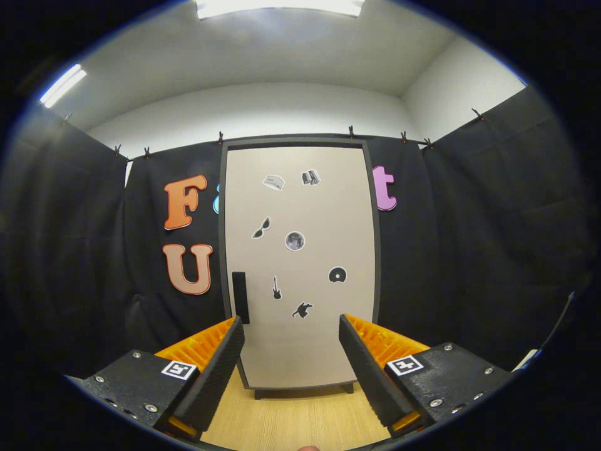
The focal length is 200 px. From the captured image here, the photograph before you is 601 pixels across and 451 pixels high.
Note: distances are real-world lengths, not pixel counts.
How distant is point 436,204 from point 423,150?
40.5cm

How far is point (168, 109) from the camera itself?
4.183 feet

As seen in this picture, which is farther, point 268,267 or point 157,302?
point 157,302

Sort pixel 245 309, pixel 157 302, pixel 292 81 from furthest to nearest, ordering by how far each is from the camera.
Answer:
pixel 292 81 → pixel 157 302 → pixel 245 309

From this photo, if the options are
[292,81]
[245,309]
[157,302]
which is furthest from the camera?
[292,81]

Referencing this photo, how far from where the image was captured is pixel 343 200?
465mm

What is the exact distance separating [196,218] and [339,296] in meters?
0.832

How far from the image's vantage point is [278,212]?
1.487ft

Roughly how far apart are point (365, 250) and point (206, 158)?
1.011m

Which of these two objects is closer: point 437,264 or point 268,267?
point 268,267

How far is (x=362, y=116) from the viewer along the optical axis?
1440 mm

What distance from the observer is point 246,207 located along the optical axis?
0.450m

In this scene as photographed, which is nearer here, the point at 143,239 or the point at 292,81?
the point at 143,239

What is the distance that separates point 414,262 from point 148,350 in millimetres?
1649

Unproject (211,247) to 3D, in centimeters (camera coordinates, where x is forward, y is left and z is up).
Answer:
(92.1, 42.7, -12.1)

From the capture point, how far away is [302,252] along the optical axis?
445mm

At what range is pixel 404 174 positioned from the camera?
1.131 metres

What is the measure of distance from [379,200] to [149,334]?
160.3cm

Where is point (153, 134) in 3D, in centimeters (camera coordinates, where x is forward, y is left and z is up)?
(122.5, 122.0, 90.3)

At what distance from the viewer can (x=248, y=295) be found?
425 millimetres

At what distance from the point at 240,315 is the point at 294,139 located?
0.497 metres

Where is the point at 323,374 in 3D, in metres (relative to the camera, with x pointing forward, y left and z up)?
(0.415, -0.071, -0.464)

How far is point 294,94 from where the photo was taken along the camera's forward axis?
1.413 m
